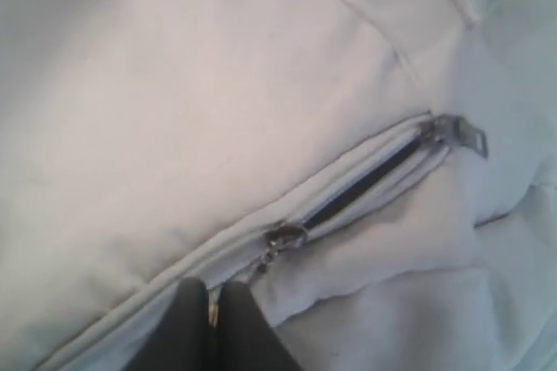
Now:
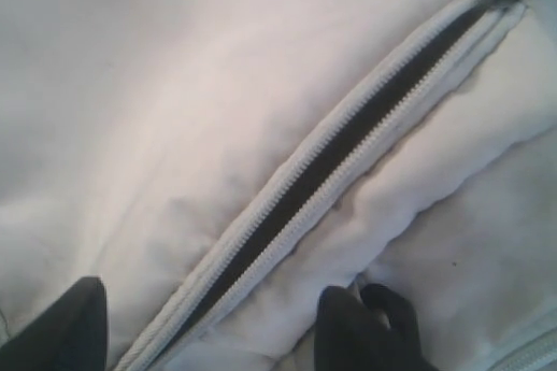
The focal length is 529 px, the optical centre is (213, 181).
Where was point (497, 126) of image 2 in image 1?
[394, 254]
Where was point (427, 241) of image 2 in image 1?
[318, 326]
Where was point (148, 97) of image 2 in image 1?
[120, 122]
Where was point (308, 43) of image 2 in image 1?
[271, 134]
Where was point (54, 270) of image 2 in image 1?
out of view
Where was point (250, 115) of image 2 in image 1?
[206, 178]
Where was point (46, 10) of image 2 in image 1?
[48, 10]
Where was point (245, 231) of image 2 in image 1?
[174, 277]
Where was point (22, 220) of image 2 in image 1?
out of view
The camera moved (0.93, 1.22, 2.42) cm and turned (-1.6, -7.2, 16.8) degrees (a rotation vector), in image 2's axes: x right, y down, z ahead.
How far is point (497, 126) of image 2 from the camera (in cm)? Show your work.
Same point in image 1: (394, 254)
Lens distortion: small
Corrected for the turn = (394, 254) rotated by (1.6, 7.2, -16.8) degrees = (483, 174)
Disparity in y = 174 − 126 = 48 px
Pixels from centre = 174 − 181 = -7 px
Depth = (focal length × move down − pixels from centre × move ahead) ÷ disparity = (529 × 1.22 − (-7) × 2.42) ÷ 48 = (645.38 − (-16.94)) ÷ 48 = 662.32 ÷ 48 = 13.8 cm
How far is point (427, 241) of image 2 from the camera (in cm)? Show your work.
Same point in image 1: (318, 326)
Lens distortion: small
Corrected for the turn = (318, 326) rotated by (1.6, 7.2, -16.8) degrees = (425, 268)
Disparity in y = 268 − 241 = 27 px
Pixels from centre = 268 − 181 = 87 px
Depth = (focal length × move down − pixels from centre × move ahead) ÷ disparity = (529 × 1.22 − 87 × 2.42) ÷ 27 = (645.38 − 210.54) ÷ 27 = 434.84 ÷ 27 = 16.1 cm
